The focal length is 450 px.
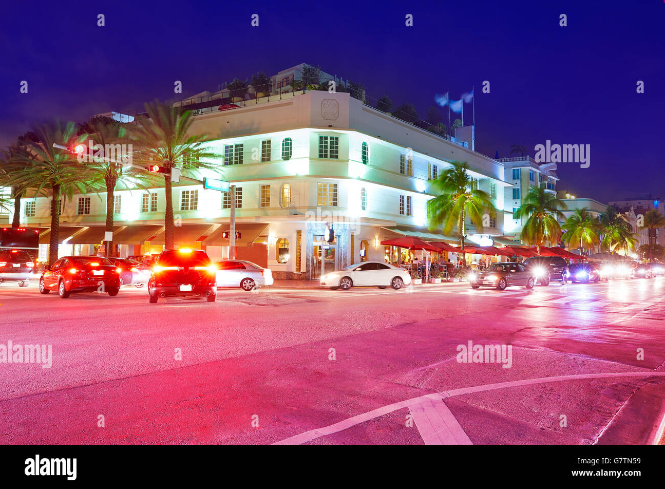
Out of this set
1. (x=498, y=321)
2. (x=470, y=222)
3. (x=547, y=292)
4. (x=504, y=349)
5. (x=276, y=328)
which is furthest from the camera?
(x=470, y=222)

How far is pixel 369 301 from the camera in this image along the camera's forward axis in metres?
16.4

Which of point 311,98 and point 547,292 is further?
point 311,98

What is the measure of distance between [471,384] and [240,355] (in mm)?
3525

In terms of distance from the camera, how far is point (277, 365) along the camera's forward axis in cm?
662

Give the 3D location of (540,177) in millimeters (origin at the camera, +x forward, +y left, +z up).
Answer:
(72244, -33230, 10628)

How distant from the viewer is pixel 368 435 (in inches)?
161

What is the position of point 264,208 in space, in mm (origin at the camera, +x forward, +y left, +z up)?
(33724, 5056, 2700)

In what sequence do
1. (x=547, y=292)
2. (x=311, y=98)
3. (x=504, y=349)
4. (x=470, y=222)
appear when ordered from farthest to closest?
(x=470, y=222), (x=311, y=98), (x=547, y=292), (x=504, y=349)

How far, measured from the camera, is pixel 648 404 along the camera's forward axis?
17.1 feet

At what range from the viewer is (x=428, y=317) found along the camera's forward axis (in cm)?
1237

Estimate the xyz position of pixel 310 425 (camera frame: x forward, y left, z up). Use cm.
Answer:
(431, 21, -172)

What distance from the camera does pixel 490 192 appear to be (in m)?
50.3

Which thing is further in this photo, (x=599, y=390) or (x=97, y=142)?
(x=97, y=142)

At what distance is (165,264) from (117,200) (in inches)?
1282

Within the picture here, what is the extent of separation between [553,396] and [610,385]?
3.82 ft

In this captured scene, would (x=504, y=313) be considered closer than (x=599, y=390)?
No

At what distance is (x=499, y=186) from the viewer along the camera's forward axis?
52122 mm

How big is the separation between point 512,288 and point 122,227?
3186 centimetres

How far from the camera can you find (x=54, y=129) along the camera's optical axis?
32520 millimetres

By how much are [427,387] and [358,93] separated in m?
41.1

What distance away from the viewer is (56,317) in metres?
11.2
